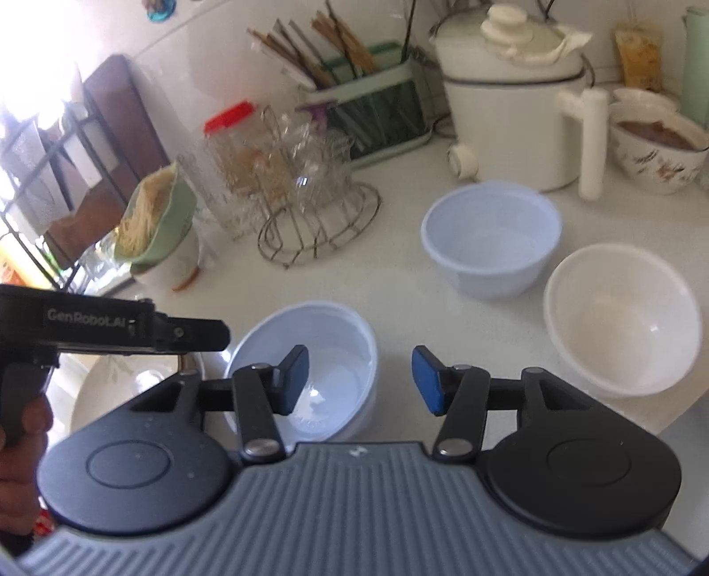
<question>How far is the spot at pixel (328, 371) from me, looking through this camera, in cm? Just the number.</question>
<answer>25.1</answer>
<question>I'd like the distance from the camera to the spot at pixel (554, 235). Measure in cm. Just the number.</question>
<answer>22.1</answer>
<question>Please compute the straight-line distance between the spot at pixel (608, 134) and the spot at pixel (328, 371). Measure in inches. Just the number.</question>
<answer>15.7</answer>
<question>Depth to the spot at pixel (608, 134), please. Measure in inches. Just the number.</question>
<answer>10.8</answer>
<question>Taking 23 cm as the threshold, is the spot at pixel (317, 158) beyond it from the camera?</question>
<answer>Yes</answer>
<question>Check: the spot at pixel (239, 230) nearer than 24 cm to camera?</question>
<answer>No</answer>
